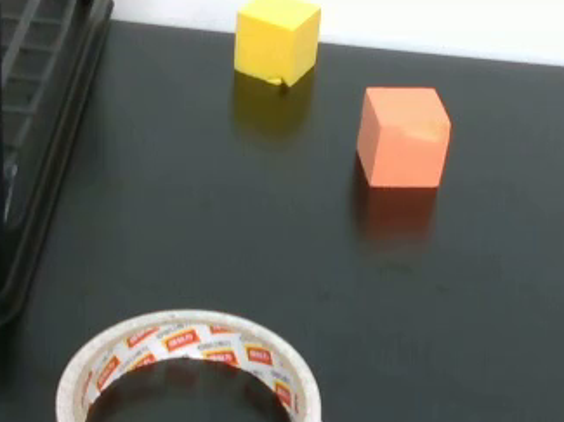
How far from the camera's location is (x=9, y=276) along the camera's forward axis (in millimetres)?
441

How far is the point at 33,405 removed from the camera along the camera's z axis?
0.405 m

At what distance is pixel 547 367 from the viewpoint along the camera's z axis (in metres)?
0.455

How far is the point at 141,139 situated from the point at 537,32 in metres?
0.279

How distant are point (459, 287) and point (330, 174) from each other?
101 millimetres

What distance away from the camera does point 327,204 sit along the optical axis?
533mm

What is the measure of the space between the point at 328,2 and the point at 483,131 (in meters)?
0.137

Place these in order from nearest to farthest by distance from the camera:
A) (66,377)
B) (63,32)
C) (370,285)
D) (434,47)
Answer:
(66,377) < (370,285) < (63,32) < (434,47)

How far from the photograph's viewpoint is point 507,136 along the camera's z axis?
605 mm

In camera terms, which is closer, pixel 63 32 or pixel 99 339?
pixel 99 339

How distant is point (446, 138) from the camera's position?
1.770 feet

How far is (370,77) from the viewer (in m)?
0.640

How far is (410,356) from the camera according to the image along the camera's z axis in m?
0.450

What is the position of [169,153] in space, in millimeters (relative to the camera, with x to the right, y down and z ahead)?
(-58, -29, 551)

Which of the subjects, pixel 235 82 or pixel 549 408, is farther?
pixel 235 82

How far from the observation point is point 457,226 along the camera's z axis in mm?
530

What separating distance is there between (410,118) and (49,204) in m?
0.183

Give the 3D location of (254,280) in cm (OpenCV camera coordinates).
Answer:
(-1.3, 3.2, 47.9)

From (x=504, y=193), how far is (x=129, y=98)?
0.210 metres

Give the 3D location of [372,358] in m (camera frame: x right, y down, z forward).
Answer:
(0.039, 0.063, 0.446)

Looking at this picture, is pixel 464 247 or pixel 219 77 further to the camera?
pixel 219 77

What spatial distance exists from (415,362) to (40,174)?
19.2cm

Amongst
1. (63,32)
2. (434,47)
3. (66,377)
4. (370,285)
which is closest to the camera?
(66,377)
